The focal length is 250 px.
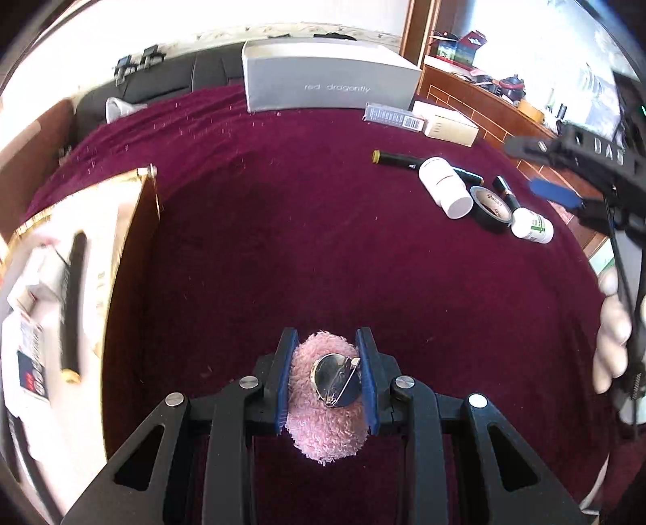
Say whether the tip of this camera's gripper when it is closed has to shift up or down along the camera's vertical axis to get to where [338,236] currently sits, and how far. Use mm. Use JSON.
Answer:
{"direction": "up", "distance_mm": 62}

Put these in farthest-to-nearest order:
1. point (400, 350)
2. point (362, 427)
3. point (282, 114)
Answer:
point (282, 114), point (400, 350), point (362, 427)

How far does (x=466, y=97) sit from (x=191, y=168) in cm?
116.2

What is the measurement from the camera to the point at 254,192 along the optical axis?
0.201 meters

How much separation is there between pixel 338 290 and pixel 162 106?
0.576 metres

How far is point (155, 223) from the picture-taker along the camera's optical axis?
166mm

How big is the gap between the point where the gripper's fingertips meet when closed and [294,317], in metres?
0.022

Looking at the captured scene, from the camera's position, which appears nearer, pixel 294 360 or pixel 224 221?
pixel 294 360

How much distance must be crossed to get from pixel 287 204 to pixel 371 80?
29.6cm

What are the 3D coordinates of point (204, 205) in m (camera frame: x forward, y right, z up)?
(0.188, -0.102, 0.058)

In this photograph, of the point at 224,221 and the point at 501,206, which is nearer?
the point at 224,221

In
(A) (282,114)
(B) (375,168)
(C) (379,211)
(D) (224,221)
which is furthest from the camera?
(A) (282,114)

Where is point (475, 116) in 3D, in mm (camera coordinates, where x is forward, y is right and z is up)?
(756, 653, 675)

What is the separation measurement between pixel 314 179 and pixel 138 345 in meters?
0.196

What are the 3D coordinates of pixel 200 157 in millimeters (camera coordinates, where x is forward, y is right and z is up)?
(234, -140, 132)

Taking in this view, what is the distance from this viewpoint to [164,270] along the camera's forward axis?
0.148 m

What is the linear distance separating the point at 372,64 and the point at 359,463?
45.7cm

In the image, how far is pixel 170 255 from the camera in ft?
0.513

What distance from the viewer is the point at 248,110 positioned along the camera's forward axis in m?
0.317

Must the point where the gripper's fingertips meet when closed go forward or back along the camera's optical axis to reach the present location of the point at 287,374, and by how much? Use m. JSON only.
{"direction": "back", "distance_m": 0.044}

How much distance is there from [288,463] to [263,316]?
8.4cm

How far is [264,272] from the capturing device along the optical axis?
15.6 centimetres

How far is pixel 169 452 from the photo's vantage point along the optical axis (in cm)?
4.3

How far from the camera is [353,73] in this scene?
28.8cm

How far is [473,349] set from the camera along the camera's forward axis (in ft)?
0.448

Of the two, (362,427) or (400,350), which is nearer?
(362,427)

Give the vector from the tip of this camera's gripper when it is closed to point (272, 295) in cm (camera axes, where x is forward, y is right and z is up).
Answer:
(1.7, -3.1, 2.2)
